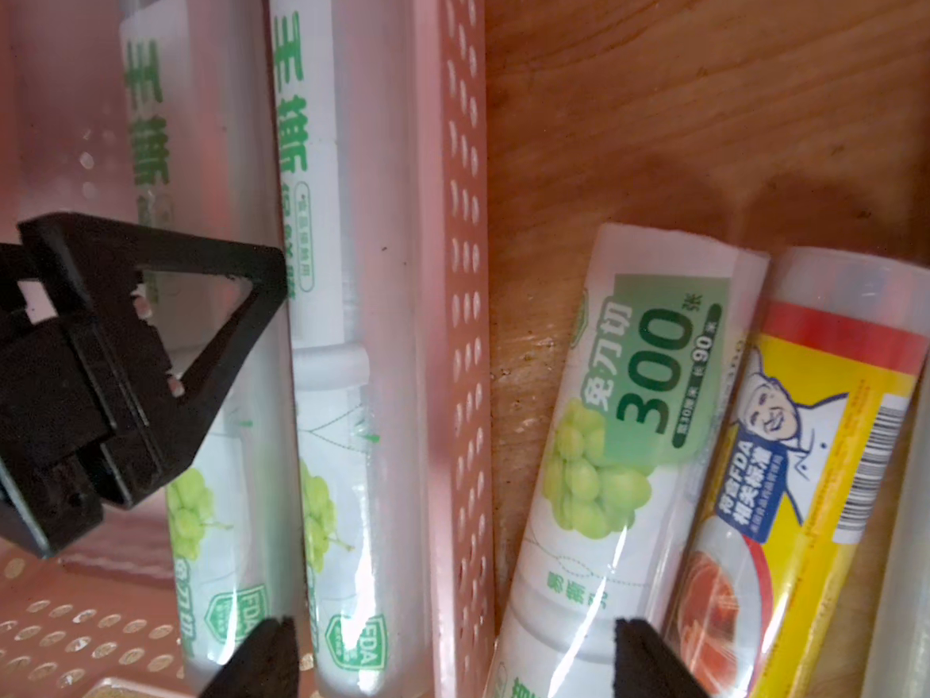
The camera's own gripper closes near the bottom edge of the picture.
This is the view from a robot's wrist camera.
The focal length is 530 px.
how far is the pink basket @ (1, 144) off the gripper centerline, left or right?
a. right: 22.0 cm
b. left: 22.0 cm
b

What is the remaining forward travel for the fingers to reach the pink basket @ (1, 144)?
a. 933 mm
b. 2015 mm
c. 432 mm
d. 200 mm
d

